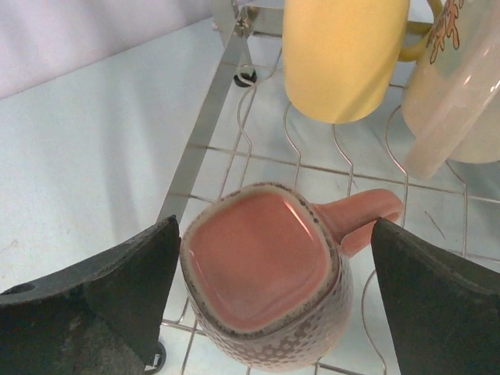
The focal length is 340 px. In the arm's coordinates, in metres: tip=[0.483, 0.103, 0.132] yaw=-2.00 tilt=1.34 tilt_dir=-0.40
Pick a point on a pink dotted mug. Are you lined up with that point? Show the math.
Pink dotted mug: at (269, 273)
Spot straight below the gripper: (275, 225)
Error right in the image: about -0.001 m
Error up in the image: about -0.024 m
Image right, in the arm's axes = (cos(yaw), sin(yaw)) = (cos(-2.00), sin(-2.00)) = (-0.416, -0.909)
Image up, in the arm's axes = (-sin(yaw), cos(yaw)) = (0.909, -0.416)
Move = error right * image right + error up * image up = -0.001 * (-0.416, -0.909) + (-0.024) * (0.909, -0.416) = (-0.021, 0.011) m
New position = tip + move = (0.483, 0.103) + (-0.021, 0.011) = (0.462, 0.114) m
Distance to move = sqrt((-0.021)^2 + 0.011^2) = 0.024 m
Lined up (within 0.02 m)? 0.024 >= 0.02, so no
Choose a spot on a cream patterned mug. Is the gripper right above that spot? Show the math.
Cream patterned mug: at (491, 86)
Spot straight below the gripper: (275, 225)
Error right in the image: about 0.100 m
Error up in the image: about 0.057 m
Image right, in the arm's axes = (cos(yaw), sin(yaw)) = (cos(-2.00), sin(-2.00)) = (-0.416, -0.909)
Image up, in the arm's axes = (-sin(yaw), cos(yaw)) = (0.909, -0.416)
Move = error right * image right + error up * image up = 0.100 * (-0.416, -0.909) + 0.057 * (0.909, -0.416) = (0.010, -0.115) m
New position = tip + move = (0.483, 0.103) + (0.010, -0.115) = (0.493, -0.012) m
Distance to move = sqrt(0.010^2 + (-0.115)^2) = 0.115 m
Lined up (within 0.02 m)? 0.115 >= 0.02, so no
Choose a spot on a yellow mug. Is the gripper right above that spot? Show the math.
Yellow mug: at (343, 55)
Spot straight below the gripper: (275, 225)
Error right in the image: about 0.039 m
Error up in the image: about 0.109 m
Image right, in the arm's axes = (cos(yaw), sin(yaw)) = (cos(-2.00), sin(-2.00)) = (-0.416, -0.909)
Image up, in the arm's axes = (-sin(yaw), cos(yaw)) = (0.909, -0.416)
Move = error right * image right + error up * image up = 0.039 * (-0.416, -0.909) + 0.109 * (0.909, -0.416) = (0.083, -0.081) m
New position = tip + move = (0.483, 0.103) + (0.083, -0.081) = (0.566, 0.022) m
Distance to move = sqrt(0.083^2 + (-0.081)^2) = 0.116 m
Lined up (within 0.02 m)? 0.116 >= 0.02, so no
